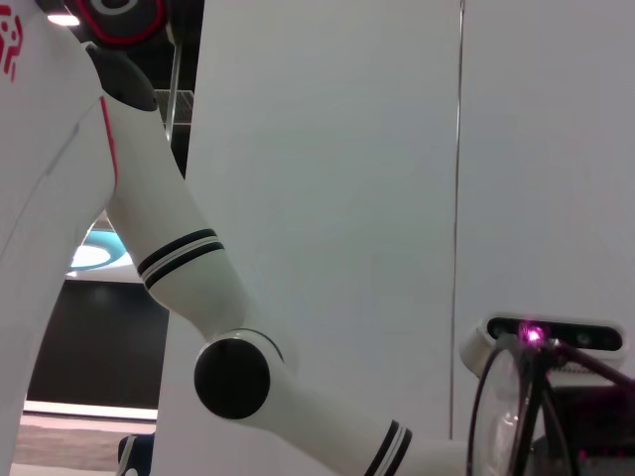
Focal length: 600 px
What is the true 3D distance from the spot at (63, 302) to the spot at (236, 60), in metres? 2.792 metres.
What is the true 3D distance from the spot at (339, 341) to the spot at (156, 54), in metres? 2.820 metres.
What is the true 3D distance from the spot at (51, 405) to the spot at (165, 201), in metres? 3.167 metres.
